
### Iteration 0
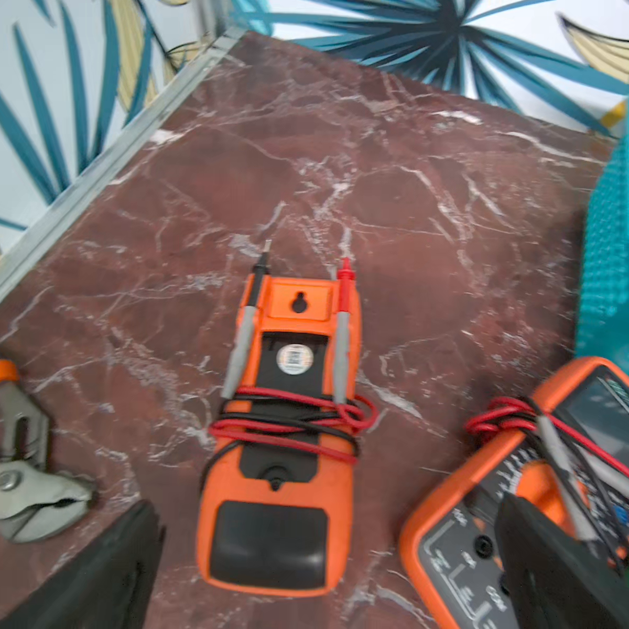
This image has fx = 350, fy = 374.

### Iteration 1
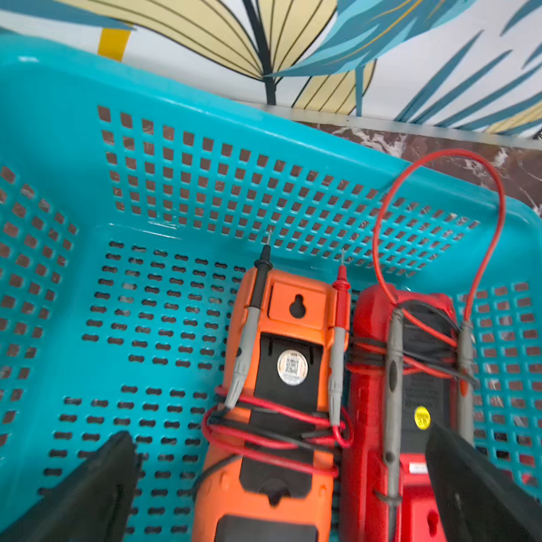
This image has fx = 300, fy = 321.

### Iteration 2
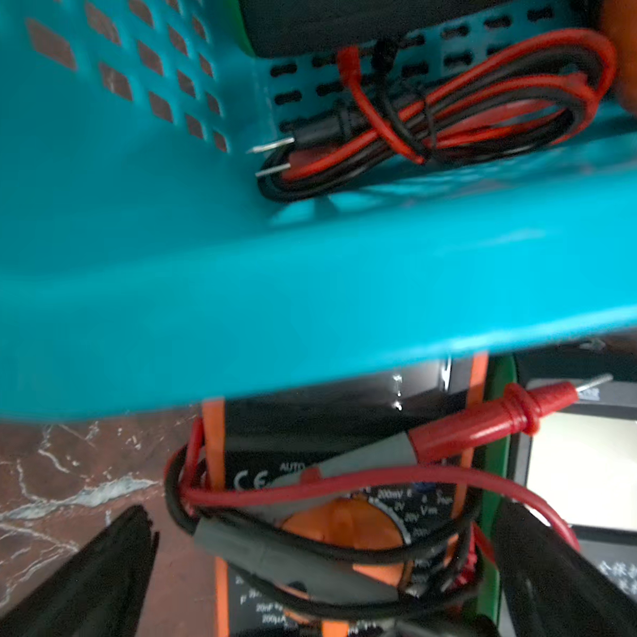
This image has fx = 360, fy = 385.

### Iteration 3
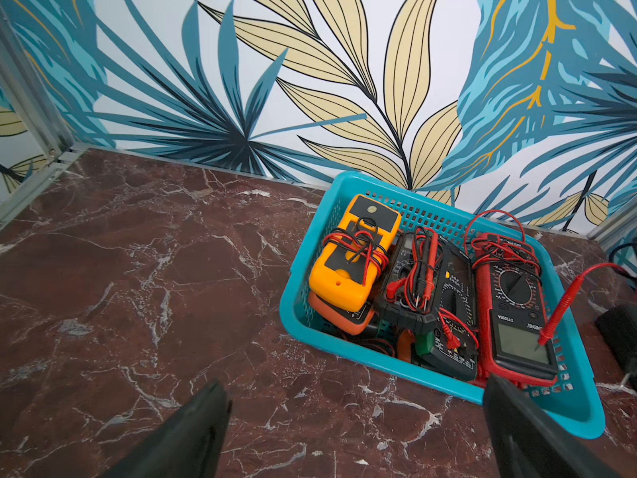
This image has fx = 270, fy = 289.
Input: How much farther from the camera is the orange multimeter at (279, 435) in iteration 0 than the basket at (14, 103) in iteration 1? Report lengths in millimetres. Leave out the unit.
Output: 53
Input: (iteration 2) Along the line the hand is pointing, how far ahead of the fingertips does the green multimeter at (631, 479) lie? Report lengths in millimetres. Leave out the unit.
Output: 20
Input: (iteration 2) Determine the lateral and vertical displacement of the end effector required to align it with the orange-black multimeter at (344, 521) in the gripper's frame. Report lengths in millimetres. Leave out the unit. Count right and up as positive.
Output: [+6, -6]
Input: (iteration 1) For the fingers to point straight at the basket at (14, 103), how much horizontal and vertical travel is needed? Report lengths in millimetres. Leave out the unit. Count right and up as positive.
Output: [-124, +89]
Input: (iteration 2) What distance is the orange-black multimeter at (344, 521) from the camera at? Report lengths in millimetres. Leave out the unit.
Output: 101
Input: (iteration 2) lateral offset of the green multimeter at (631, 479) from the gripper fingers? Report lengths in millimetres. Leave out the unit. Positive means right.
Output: +101
